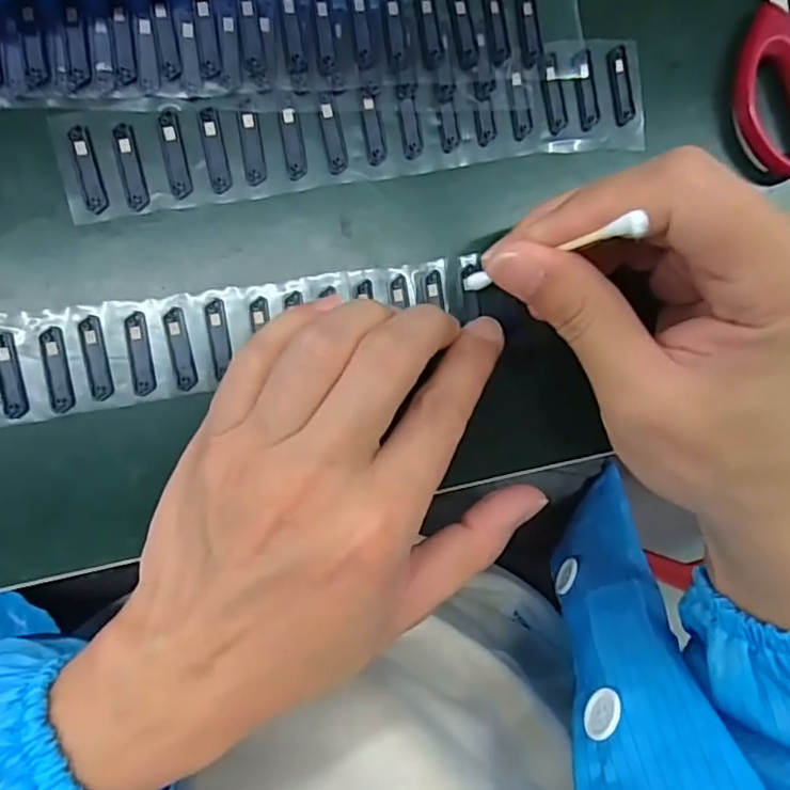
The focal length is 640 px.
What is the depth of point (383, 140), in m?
0.217
